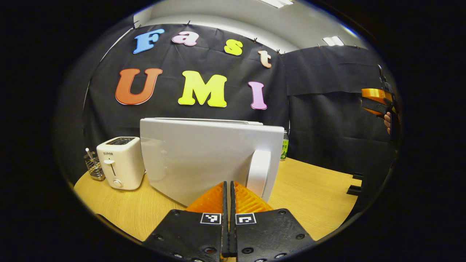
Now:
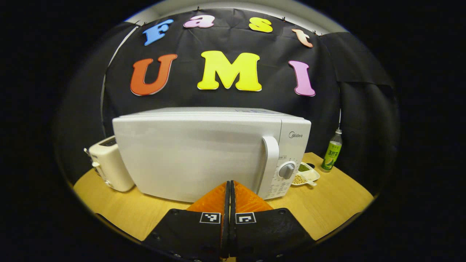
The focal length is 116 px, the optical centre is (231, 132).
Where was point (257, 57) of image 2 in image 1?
[225, 79]
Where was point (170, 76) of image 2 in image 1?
[155, 90]
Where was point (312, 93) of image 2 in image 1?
[264, 107]
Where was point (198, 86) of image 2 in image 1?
[179, 102]
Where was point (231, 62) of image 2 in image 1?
[205, 83]
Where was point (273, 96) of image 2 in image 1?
[235, 111]
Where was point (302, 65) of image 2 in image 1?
[258, 85]
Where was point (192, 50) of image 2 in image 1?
[175, 67]
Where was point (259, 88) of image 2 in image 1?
[224, 105]
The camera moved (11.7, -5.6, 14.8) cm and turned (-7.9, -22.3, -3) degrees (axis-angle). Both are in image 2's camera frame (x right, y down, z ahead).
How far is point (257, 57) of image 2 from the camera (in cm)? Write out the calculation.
Same point in image 1: (225, 79)
Lens distortion: too large to triangulate
Depth ~ 53.1 cm
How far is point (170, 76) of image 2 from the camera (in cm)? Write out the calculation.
Same point in image 1: (155, 90)
Lens distortion: too large to triangulate
Depth ~ 50.0 cm
